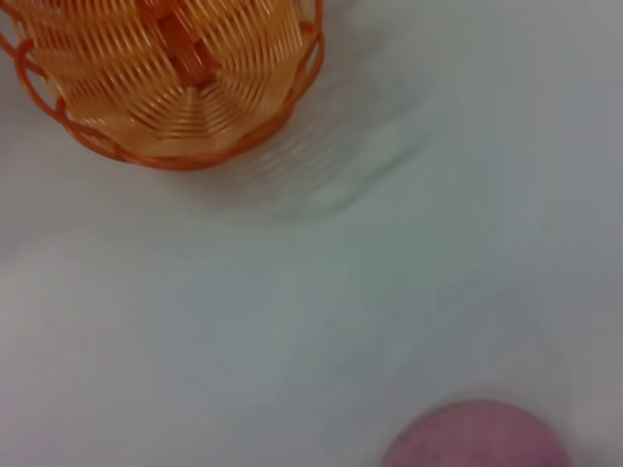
Work out how far point (348, 270) is from the camera's viewpoint.
Answer:
23.9 centimetres
What is the depth value of point (540, 291)?
Answer:
23.2 centimetres
how far away is point (140, 422) from the camera in this shot
Answer:
22.9 centimetres
What is the depth value of point (165, 246)?
Answer:
24.8 centimetres
What's the distance to point (520, 441) from the camera position?
Answer:
21.1 centimetres
